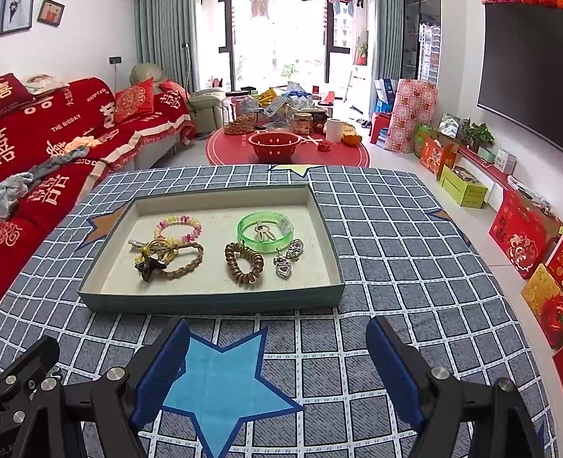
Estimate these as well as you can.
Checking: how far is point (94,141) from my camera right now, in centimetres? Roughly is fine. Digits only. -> 122
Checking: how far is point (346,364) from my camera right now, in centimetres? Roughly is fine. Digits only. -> 21
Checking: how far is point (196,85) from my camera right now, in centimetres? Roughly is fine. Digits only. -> 293
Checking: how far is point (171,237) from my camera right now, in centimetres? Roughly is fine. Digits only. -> 35
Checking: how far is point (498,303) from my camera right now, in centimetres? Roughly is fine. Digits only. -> 24
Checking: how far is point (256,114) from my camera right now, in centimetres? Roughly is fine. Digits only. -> 121
